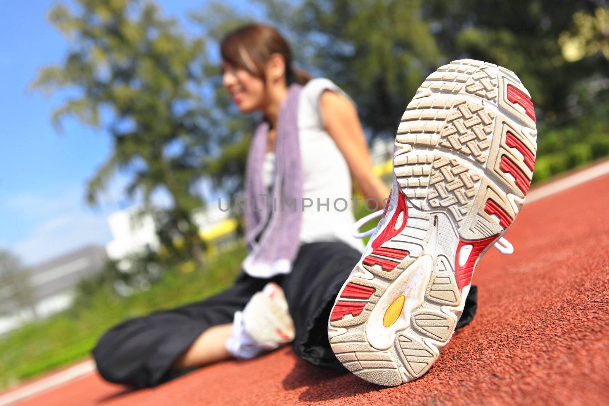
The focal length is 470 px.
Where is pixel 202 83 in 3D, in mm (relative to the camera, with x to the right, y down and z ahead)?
(-2978, -3493, 13812)

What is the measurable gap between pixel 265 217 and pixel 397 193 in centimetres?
124

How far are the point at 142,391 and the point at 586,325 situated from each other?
1758 millimetres

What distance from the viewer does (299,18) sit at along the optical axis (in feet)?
65.3

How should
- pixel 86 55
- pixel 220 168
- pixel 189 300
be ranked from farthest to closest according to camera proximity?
pixel 220 168, pixel 86 55, pixel 189 300

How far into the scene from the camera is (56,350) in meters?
7.42

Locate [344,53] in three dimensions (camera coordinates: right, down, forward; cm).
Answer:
(162, -601, 1909)

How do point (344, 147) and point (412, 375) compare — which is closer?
point (412, 375)

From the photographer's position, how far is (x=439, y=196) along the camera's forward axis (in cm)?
95

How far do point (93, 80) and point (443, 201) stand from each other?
1284 centimetres

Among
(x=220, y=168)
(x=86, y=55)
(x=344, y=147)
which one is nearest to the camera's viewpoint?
(x=344, y=147)

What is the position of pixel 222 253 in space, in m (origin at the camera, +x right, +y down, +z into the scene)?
(-2.25, 1.40, 13.05)

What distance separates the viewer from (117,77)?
12508 mm

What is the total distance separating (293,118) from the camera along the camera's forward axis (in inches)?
83.0

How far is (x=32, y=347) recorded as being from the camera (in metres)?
7.70

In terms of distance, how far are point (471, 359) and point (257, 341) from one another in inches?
34.9

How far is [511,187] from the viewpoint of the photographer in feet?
3.07

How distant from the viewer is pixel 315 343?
1.23 metres

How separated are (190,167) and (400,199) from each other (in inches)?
530

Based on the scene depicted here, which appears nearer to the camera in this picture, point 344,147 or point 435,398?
point 435,398

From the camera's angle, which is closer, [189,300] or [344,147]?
[344,147]

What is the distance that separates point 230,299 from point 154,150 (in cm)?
1187

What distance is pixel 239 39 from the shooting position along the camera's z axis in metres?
2.25
